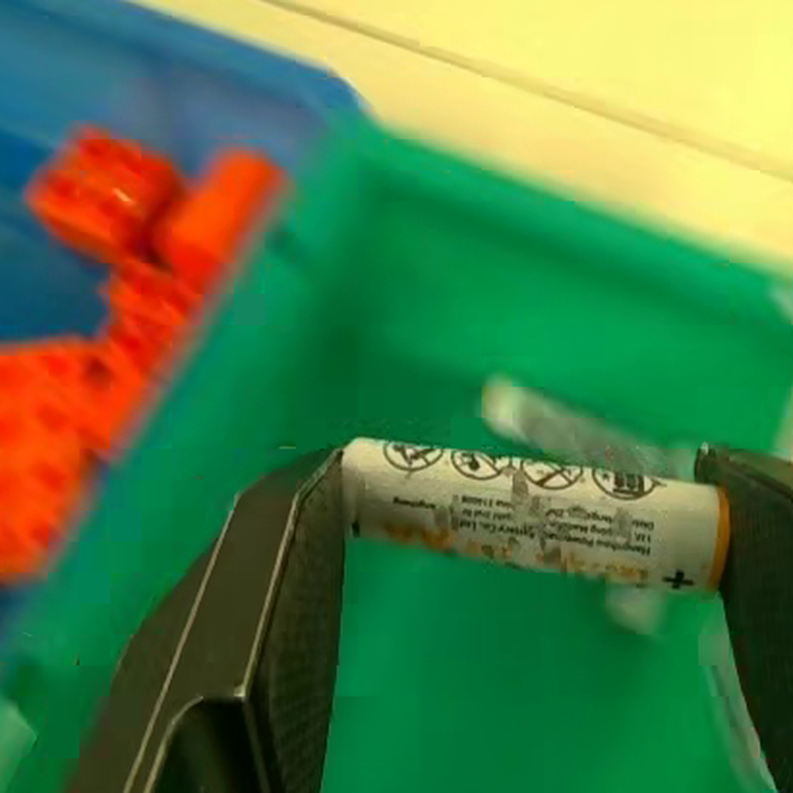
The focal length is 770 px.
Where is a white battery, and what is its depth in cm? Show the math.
Position in the image: (532, 513)
Opposite edges: (525, 567), (540, 462)
Size in pixels = √((540 - 525)² + (567 - 462)²) = 106 px
Real size ≈ 1.3 cm
Depth = focal length · real size / size in pixels = 770 · 1.3 / 106 = 9.4 cm
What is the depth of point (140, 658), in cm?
6.2
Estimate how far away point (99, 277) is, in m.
0.214
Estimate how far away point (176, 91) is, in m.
0.187
